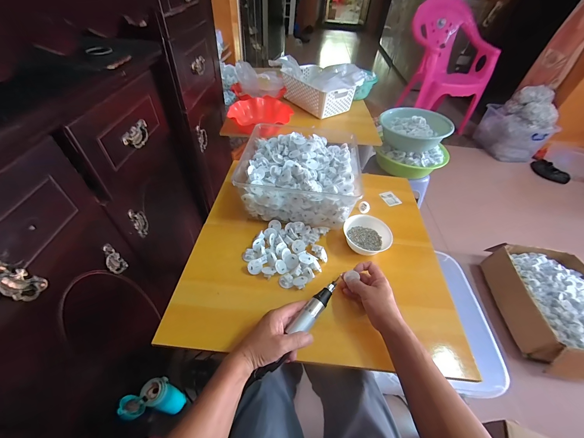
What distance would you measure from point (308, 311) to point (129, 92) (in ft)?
1.835

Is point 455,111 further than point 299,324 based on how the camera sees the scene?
Yes

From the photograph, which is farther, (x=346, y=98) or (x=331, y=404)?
(x=346, y=98)

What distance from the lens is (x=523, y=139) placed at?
62.73 inches

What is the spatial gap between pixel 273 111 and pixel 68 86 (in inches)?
25.73

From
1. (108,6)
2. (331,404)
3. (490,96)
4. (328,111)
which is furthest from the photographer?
(490,96)

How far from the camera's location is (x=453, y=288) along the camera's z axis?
0.891 metres

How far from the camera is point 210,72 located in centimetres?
84.4

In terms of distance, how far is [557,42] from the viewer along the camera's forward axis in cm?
156.0

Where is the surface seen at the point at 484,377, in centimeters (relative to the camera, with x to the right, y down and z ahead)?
(53.0, 43.6, 68.7)

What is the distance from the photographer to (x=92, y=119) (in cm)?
42.6

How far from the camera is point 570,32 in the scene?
4.775 ft

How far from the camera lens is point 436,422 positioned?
345mm

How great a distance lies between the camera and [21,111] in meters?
0.318

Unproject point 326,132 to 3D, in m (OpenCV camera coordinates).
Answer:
(0.108, -0.271, 0.787)

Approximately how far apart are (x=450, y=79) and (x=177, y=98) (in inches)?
72.71

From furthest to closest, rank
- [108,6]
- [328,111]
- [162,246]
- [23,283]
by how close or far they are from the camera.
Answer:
[328,111]
[162,246]
[108,6]
[23,283]

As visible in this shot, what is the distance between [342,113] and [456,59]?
1.841m

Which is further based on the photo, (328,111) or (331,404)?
(328,111)

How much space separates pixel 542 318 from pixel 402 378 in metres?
0.803

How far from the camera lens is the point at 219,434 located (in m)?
0.325

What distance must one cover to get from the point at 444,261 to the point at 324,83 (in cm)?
77.9

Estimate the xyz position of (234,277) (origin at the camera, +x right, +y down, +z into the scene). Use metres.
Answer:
(-0.128, 0.131, 0.561)
